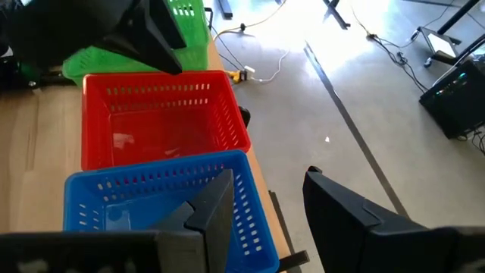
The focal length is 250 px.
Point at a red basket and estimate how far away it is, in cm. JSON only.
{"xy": [159, 116], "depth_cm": 33.1}
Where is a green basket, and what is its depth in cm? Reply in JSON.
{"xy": [93, 61], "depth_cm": 27.7}
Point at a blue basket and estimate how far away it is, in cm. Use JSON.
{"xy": [120, 198], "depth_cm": 24.6}
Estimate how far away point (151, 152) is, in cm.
30.0
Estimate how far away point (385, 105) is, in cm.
224.7
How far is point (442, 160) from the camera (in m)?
2.054
